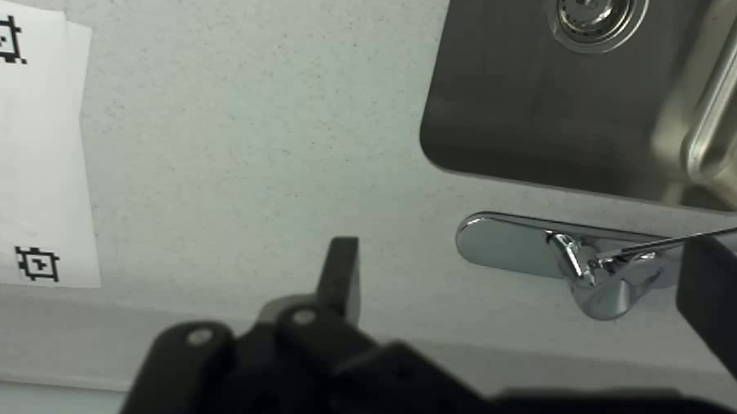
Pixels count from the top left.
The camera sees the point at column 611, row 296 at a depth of 20.2 inches.
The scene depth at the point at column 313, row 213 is 23.5 inches.
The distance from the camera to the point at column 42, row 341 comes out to 26.2 inches.
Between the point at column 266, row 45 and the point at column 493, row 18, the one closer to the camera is the point at column 266, row 45.
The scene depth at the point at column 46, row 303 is 25.4 inches.
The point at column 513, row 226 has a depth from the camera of 23.3 inches.
